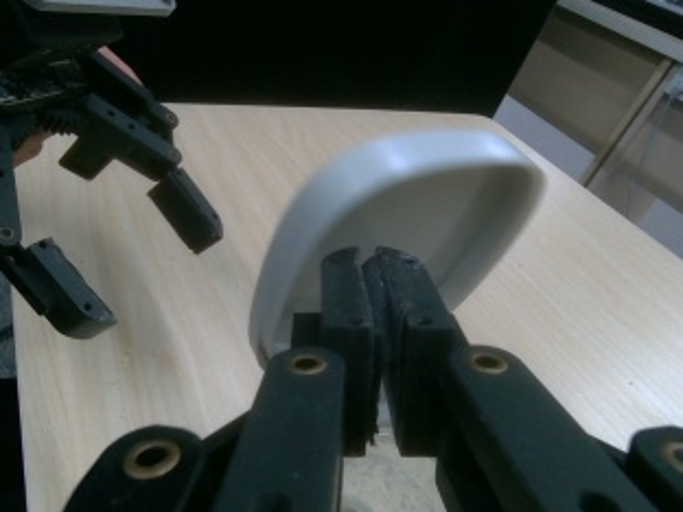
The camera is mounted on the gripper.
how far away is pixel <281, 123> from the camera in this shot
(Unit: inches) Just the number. 19.5
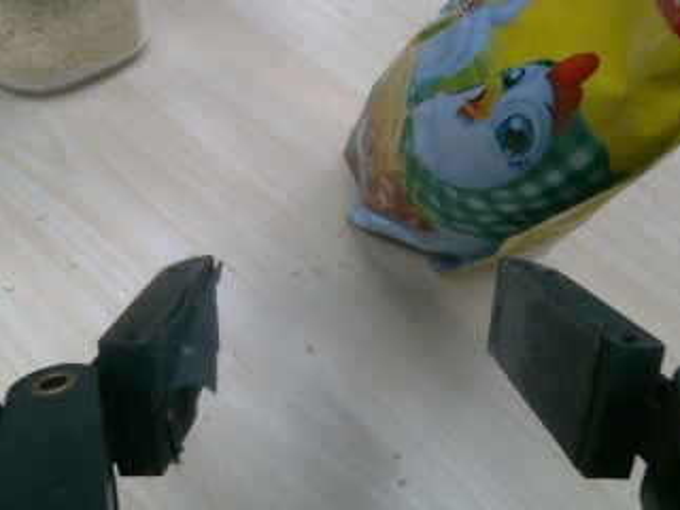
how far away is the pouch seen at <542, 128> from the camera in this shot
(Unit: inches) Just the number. 3.9
